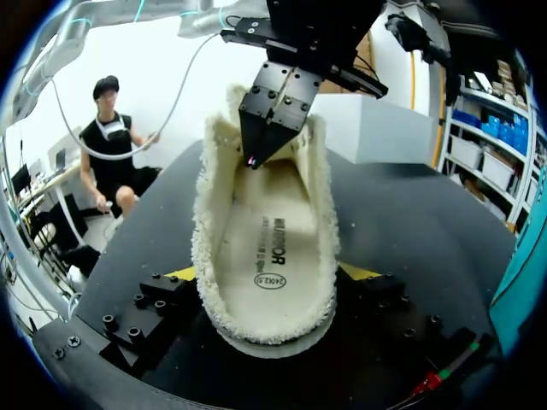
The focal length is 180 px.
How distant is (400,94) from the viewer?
1.010 meters

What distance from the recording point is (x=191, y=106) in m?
1.218

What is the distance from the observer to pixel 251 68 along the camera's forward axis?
45.01 inches

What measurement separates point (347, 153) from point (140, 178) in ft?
4.108

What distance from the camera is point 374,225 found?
6.55 inches

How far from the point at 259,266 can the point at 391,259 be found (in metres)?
0.113

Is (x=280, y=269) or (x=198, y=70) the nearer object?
(x=280, y=269)

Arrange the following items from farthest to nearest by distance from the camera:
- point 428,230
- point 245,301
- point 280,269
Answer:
point 428,230 → point 280,269 → point 245,301

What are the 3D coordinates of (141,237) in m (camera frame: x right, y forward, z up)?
(-0.143, 0.154, -0.037)

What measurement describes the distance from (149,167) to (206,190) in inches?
53.21

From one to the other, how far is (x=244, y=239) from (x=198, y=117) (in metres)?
1.499

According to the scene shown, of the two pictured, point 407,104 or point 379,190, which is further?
point 407,104

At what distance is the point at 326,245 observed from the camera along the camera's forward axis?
0.283 feet

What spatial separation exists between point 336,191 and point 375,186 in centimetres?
7.3

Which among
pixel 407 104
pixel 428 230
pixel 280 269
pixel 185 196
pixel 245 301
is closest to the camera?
pixel 245 301

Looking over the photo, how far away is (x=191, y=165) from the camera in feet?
1.128

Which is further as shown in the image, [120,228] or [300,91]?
[120,228]

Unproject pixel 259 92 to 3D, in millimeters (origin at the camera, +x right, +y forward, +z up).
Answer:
(-10, 108, 75)

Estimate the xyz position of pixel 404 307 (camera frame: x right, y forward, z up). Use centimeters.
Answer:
(5.8, 5.5, -4.7)

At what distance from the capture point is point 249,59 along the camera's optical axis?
109.6 cm

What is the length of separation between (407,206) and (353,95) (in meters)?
0.230

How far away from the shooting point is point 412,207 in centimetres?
19.4

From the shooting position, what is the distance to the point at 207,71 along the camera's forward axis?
109.1cm
